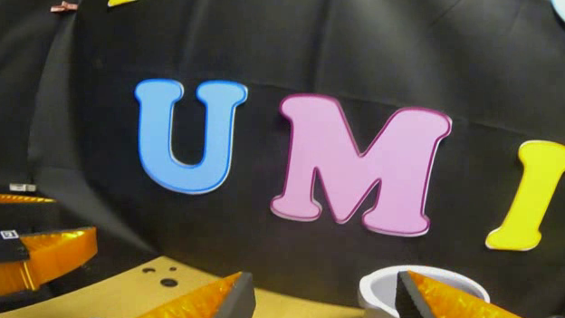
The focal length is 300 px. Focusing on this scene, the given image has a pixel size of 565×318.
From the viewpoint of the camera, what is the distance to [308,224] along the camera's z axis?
656 mm

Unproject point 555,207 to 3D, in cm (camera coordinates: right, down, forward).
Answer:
(62.9, 13.9, 44.2)

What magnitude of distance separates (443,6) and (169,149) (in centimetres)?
74.4

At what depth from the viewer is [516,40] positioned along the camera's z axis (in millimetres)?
418

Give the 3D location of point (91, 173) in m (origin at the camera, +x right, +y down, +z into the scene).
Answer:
(-0.550, 0.051, 0.697)

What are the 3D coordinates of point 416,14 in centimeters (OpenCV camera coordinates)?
(26.9, -34.5, 48.3)

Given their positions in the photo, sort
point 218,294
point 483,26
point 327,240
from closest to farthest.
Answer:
point 218,294
point 483,26
point 327,240

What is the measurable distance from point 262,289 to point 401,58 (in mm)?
766

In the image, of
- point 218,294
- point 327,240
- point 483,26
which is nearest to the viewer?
point 218,294

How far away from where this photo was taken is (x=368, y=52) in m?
0.53

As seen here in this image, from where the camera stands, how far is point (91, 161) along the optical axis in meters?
0.69

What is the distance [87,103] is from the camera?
64.6 cm

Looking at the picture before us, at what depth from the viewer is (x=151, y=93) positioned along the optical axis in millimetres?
666

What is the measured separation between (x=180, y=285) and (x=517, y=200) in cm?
91.1

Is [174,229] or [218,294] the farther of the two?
[174,229]

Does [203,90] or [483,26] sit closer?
[483,26]

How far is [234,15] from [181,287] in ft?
2.71

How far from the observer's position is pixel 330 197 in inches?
24.17

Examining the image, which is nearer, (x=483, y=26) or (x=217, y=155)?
(x=483, y=26)

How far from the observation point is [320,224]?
2.119 ft

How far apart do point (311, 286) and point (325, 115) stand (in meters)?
0.50

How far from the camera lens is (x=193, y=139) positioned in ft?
2.33

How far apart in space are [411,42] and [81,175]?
36.42 inches
